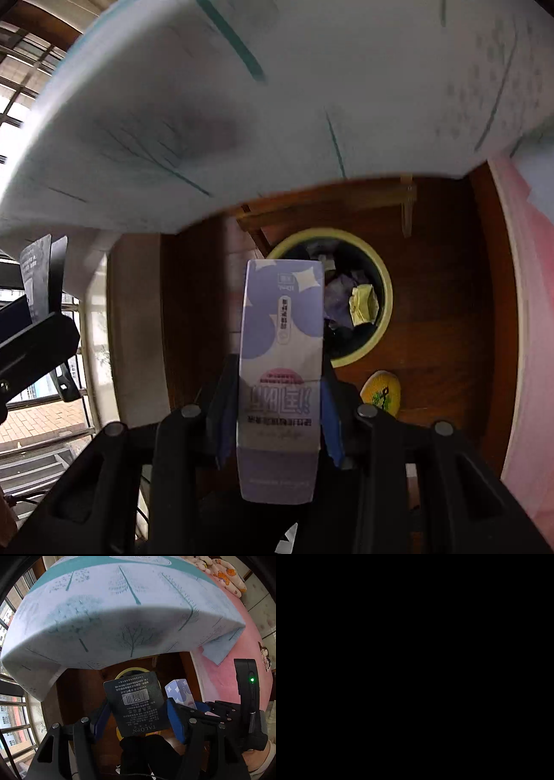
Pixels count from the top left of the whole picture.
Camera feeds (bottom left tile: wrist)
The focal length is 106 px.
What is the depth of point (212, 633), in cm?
21.0
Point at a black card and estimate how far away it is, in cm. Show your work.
Position in the image: (136, 702)
Edges: (111, 711), (163, 697)
Apparent size = √((163 − 111)² + (711 − 697)²) = 54 px
Actual size ≈ 5.5 cm
Depth = focal length × actual size / apparent size = 106 × 5.5 / 54 = 10.8 cm
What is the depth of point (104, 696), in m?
0.708
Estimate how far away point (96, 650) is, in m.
0.169
